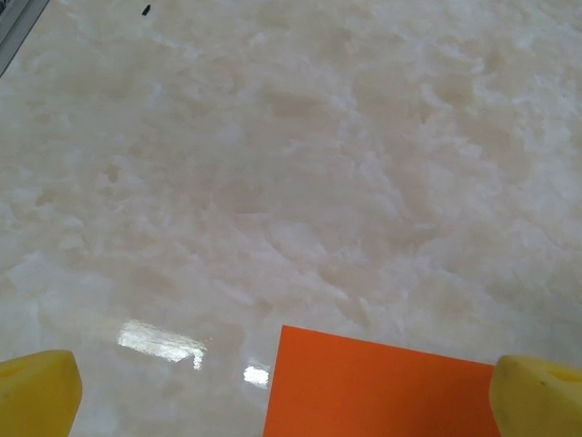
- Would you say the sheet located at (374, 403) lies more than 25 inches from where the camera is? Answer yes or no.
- no
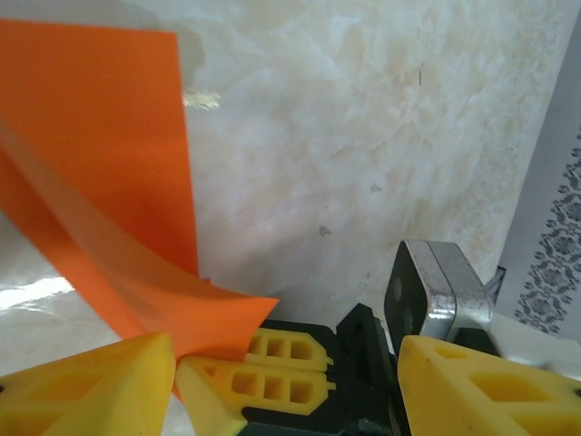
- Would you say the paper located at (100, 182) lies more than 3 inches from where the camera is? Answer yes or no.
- yes
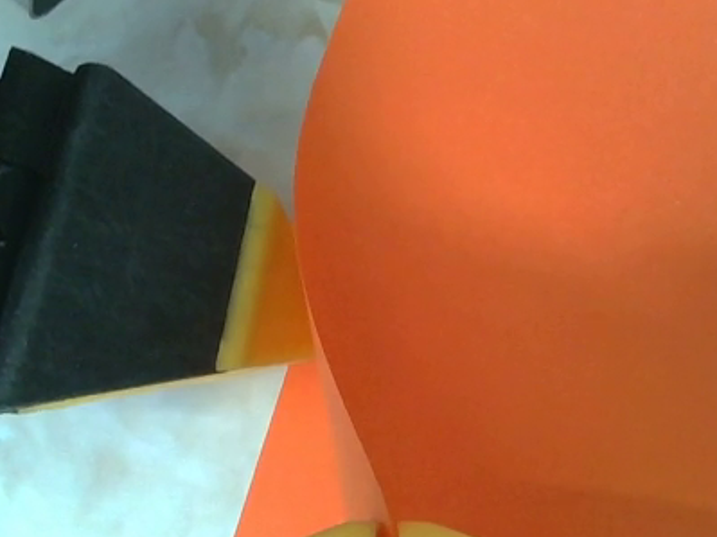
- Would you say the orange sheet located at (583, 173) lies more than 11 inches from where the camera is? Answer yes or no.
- no
